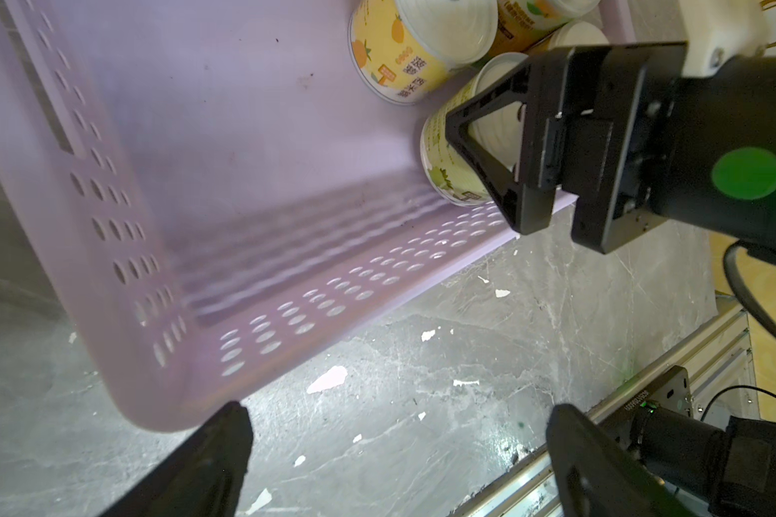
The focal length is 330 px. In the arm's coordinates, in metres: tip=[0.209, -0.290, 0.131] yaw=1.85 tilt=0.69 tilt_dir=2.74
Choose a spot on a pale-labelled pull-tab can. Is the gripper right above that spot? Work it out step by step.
Pale-labelled pull-tab can: at (435, 150)
Where the gripper would land: (299, 329)
Gap right in the picture ≈ 0.081 m
Gap up in the picture ≈ 0.108 m
Picture right, in the arm's axes = (cos(yaw), sin(yaw)) = (cos(1.85), sin(1.85)) = (-0.276, 0.961)
Picture up, in the arm's axes = (-sin(yaw), cos(yaw)) = (-0.961, -0.276)
Move = gap right × picture right + gap up × picture up = 0.081 × (-0.276, 0.961) + 0.108 × (-0.961, -0.276) = (-0.126, 0.048) m
New position = tip + move = (0.209, -0.290) + (-0.126, 0.048) = (0.083, -0.242) m
Distance to move = √((-0.126)² + 0.048²) = 0.135 m
Lined up (within 0.02 m)? 0.135 ≥ 0.02, so no
